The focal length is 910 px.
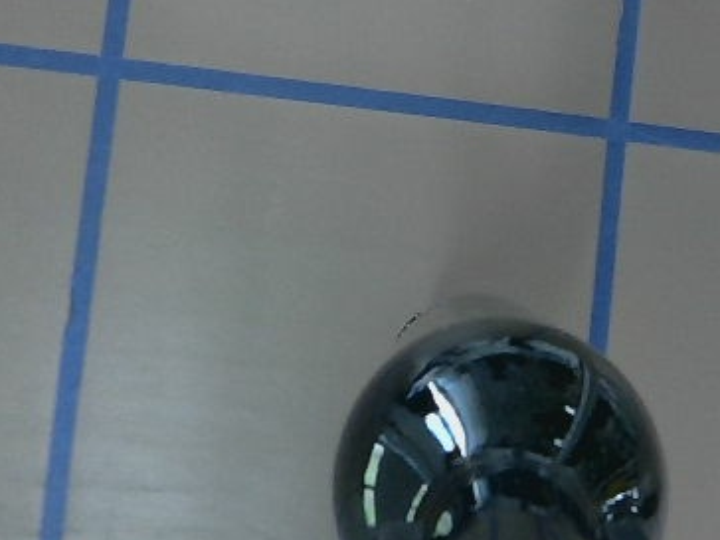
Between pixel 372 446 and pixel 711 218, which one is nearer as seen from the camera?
pixel 372 446

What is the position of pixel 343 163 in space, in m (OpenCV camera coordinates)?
(-0.008, -0.050, 0.433)

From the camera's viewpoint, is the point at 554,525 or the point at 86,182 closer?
the point at 554,525

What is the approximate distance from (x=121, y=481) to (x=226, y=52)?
20.3 centimetres

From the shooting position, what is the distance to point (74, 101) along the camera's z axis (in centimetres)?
43.0

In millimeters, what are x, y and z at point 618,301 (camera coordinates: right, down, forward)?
(125, 16, 436)

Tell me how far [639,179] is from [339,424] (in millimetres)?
187

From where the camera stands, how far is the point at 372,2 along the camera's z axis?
433mm

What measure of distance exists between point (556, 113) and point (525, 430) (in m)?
0.282

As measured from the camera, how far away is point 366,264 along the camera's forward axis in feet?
1.421

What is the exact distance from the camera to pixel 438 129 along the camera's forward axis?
434 millimetres

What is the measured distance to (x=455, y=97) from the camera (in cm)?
43.5

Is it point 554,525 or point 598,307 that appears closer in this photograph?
point 554,525

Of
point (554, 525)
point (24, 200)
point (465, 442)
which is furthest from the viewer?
point (24, 200)

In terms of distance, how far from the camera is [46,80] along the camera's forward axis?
0.430 metres

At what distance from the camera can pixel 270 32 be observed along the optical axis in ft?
1.418

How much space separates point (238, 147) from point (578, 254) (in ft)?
0.556

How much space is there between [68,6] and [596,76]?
0.819ft

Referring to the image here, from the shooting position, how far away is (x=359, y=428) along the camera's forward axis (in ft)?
0.662

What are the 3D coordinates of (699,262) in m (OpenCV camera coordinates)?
(0.167, -0.004, 0.437)

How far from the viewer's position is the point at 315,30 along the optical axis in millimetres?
433

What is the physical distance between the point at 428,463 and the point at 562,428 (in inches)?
1.11

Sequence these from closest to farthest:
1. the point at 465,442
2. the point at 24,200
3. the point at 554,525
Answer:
the point at 554,525, the point at 465,442, the point at 24,200
